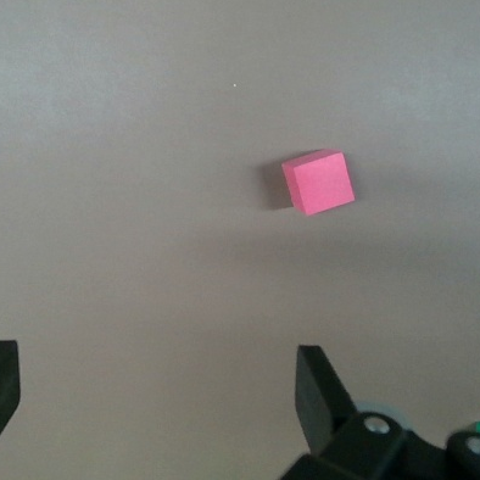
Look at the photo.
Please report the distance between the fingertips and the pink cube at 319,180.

about 42 centimeters

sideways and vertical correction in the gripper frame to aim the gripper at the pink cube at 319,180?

16 centimeters right and 4 centimeters up

